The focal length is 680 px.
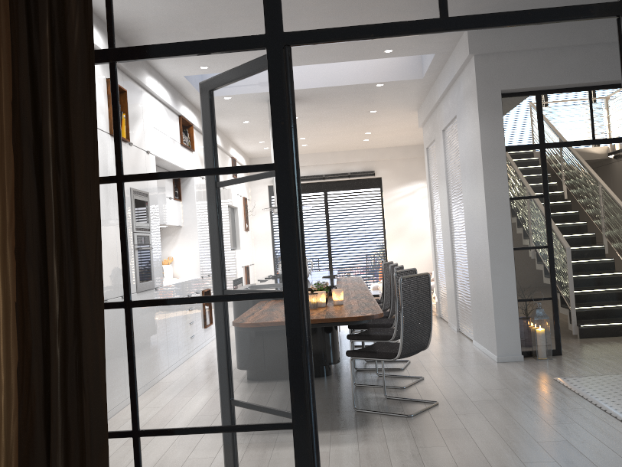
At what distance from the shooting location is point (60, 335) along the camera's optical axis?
2.38 metres

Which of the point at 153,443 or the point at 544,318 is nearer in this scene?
the point at 153,443

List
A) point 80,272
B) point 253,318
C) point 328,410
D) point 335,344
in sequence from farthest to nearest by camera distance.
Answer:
point 335,344 > point 328,410 > point 253,318 > point 80,272

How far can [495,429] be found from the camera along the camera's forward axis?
14.7ft

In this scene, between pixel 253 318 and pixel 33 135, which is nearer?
pixel 33 135

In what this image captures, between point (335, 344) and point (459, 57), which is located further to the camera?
point (459, 57)

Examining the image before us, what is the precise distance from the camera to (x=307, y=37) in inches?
107

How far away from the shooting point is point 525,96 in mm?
7014

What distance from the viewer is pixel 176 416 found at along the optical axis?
273 centimetres

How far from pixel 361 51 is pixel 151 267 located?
17.2 ft

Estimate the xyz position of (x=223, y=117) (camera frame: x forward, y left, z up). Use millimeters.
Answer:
(2738, 357, 470)

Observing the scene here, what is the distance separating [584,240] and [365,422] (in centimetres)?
602

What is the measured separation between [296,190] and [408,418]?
2.77m

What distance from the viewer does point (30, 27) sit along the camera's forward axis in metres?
2.49

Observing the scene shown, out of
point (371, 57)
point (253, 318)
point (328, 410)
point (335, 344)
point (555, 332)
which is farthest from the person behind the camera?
point (371, 57)

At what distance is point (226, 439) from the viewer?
2718 mm

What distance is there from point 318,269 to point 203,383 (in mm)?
12744

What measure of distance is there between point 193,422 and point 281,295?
0.62 meters

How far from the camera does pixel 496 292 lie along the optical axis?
681 centimetres

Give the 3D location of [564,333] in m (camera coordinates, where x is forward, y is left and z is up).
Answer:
(8.39, -3.09, -1.22)

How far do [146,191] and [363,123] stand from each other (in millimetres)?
9456

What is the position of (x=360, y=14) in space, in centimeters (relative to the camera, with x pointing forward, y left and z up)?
(272, -20, 88)

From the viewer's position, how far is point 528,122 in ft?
23.0
